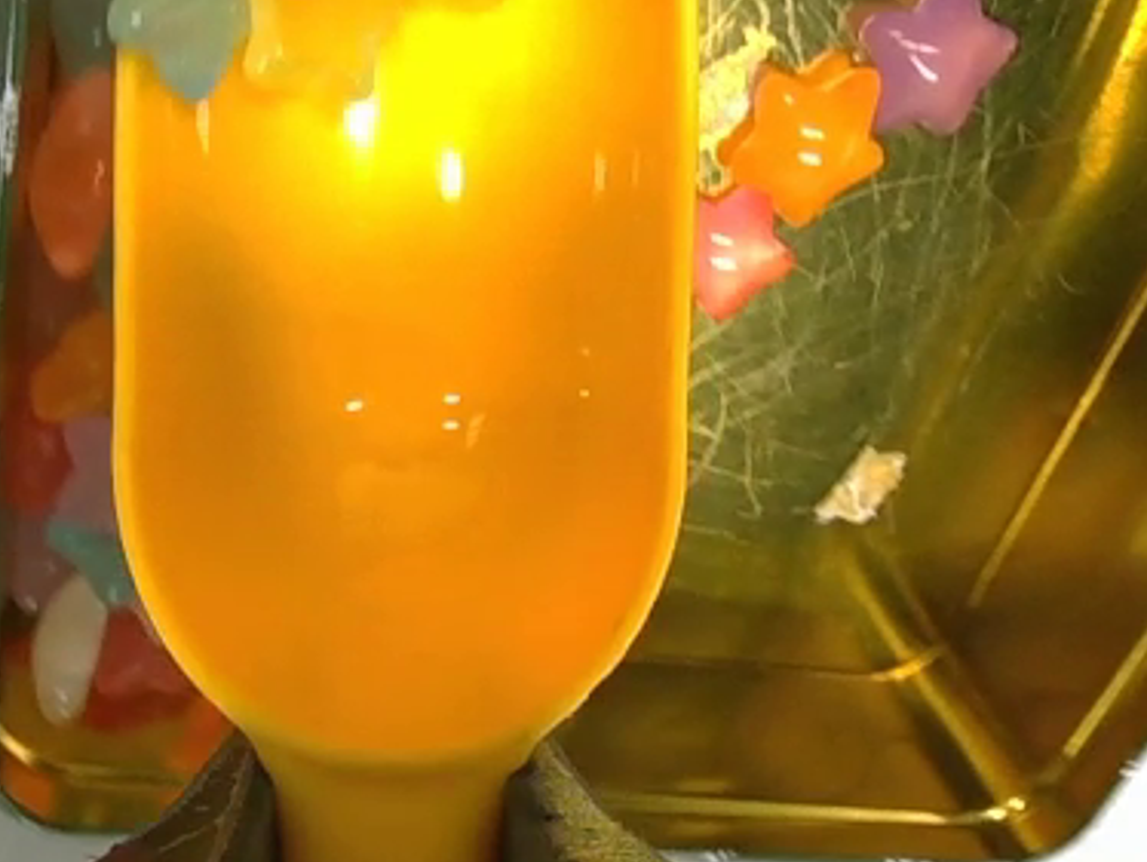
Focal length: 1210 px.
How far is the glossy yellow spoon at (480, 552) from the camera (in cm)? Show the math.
True size ≈ 5.0 cm
Opposite edges: (130, 552), (670, 552)
Size in pixels = 670 − 130 = 540 px
Distance = focal length × true size ÷ size in pixels = 1210 × 5.0 ÷ 540 = 11.2 cm
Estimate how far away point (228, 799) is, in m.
0.11
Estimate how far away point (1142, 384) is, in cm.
18.4
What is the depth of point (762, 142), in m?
0.17
